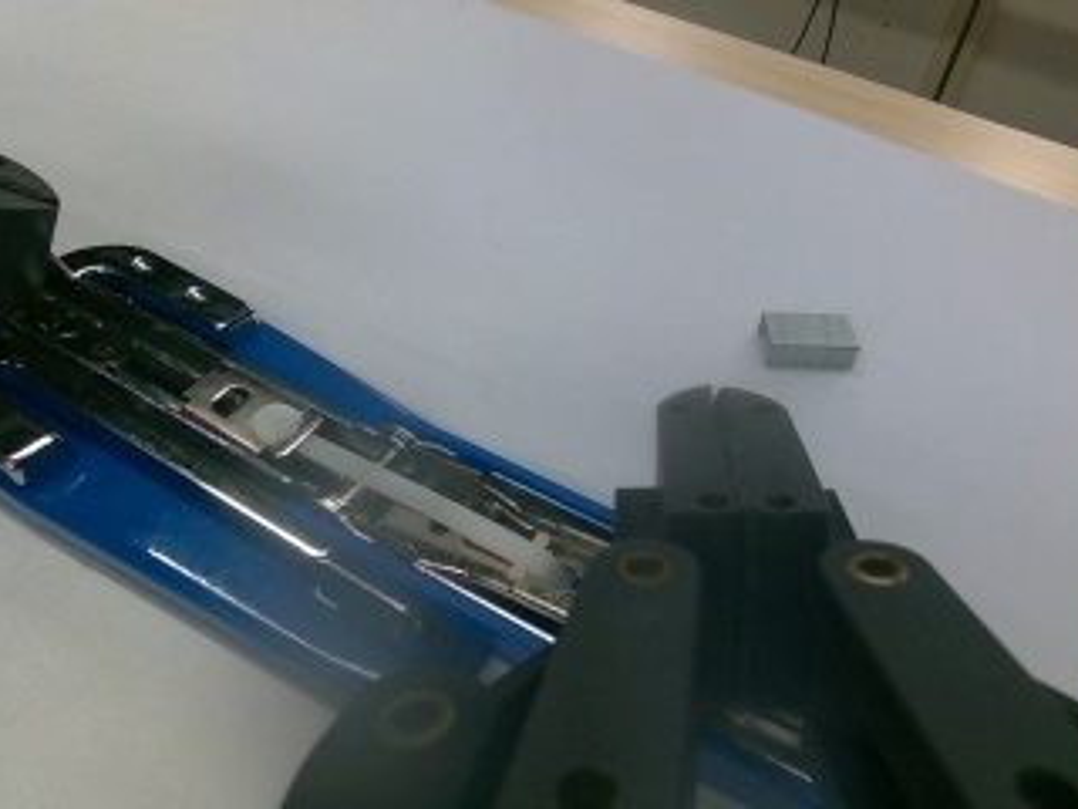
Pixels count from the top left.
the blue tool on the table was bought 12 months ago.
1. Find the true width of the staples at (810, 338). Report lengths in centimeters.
Roughly 1.4 cm.
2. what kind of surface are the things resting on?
they're on a plain whitish surface with a light wood-coloured edge.
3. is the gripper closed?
yes, it's closed
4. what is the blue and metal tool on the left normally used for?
fastening sheets of paper together
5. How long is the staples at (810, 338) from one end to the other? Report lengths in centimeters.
Estimated 2.5 cm.
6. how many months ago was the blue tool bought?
it was bought 12 months ago.
